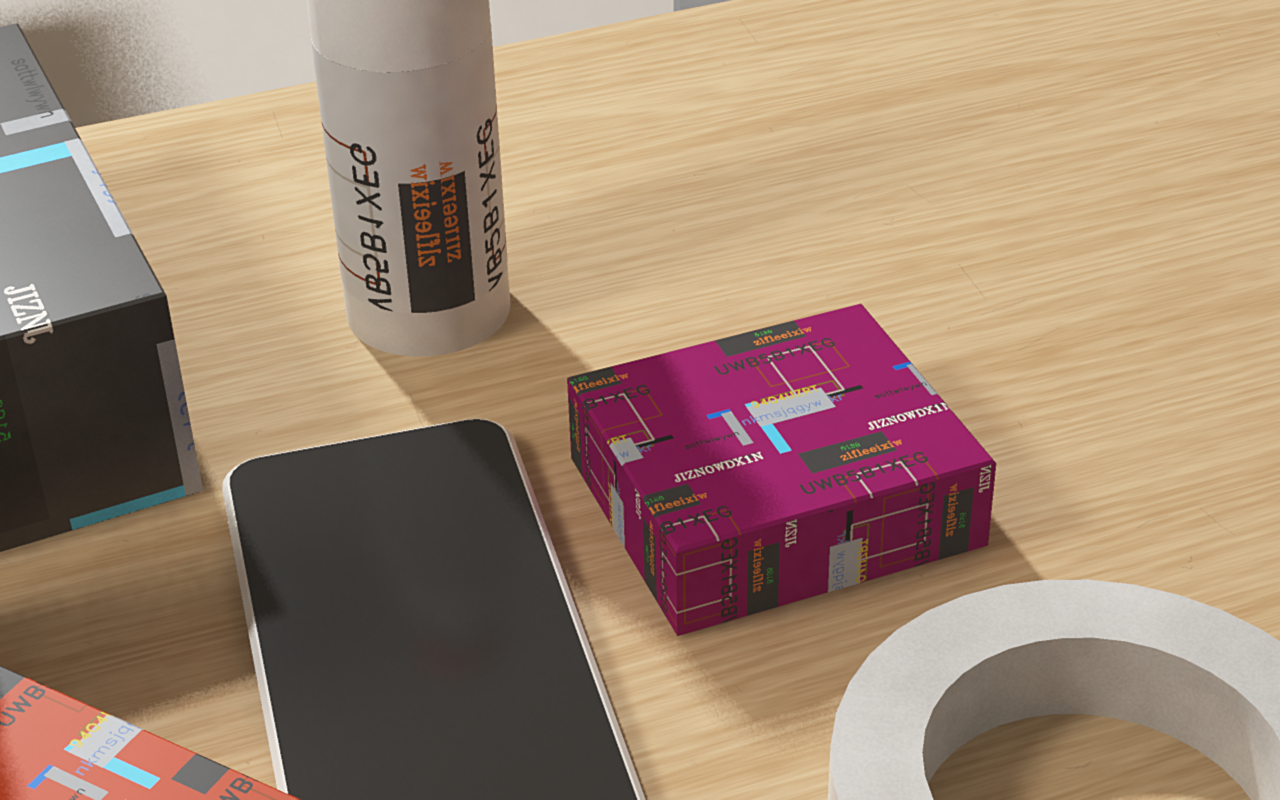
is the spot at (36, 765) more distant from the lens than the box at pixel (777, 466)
No.

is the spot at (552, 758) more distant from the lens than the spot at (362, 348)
No.

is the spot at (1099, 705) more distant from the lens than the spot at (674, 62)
No.

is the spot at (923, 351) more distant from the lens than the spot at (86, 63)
No.

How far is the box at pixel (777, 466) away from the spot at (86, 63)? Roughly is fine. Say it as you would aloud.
One hundred seventy-two centimetres.

